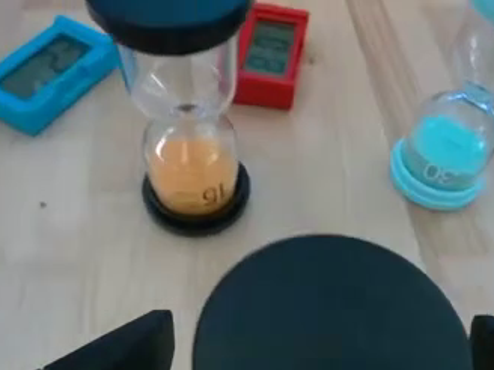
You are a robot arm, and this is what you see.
In the gripper frame, the vertical correction needed to align with the black cap at (167, 12) is 6.9cm up.
To line up with the black cap at (167, 12), the gripper must shift left.
For the fingertips to be even with the black cap at (167, 12), the arm must advance 3.8cm.
